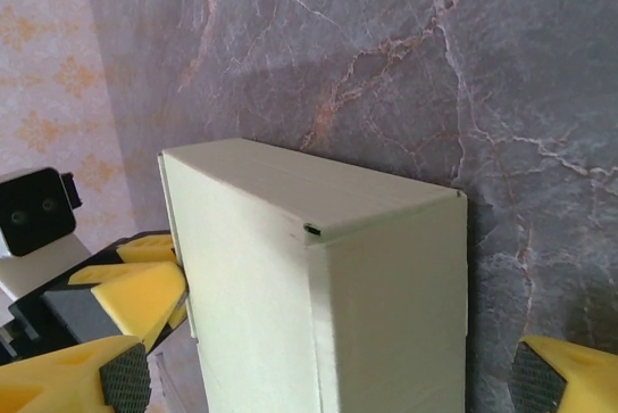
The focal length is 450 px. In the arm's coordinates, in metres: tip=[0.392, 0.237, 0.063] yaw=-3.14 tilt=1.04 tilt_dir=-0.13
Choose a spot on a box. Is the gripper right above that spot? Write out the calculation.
Box: pixel (326, 266)
Where the gripper would land: (357, 344)
Error right in the picture ≈ -0.001 m
Error up in the picture ≈ 0.020 m
Picture right, in the arm's axes = (cos(yaw), sin(yaw)) = (cos(-3.14), sin(-3.14)) = (-1.000, -0.002)
Picture up, in the arm's axes = (-sin(yaw), cos(yaw)) = (0.002, -1.000)
Move = error right · picture right + error up · picture up = -0.001 · (-1.000, -0.002) + 0.020 · (0.002, -1.000) = (0.001, -0.020) m
Goal = tip + move = (0.392, 0.237) + (0.001, -0.020) = (0.393, 0.217) m
Distance to move = √(0.001² + (-0.020)²) = 0.02002 m
Lined up (within 0.02 m)? 0.02002 ≥ 0.02, so no
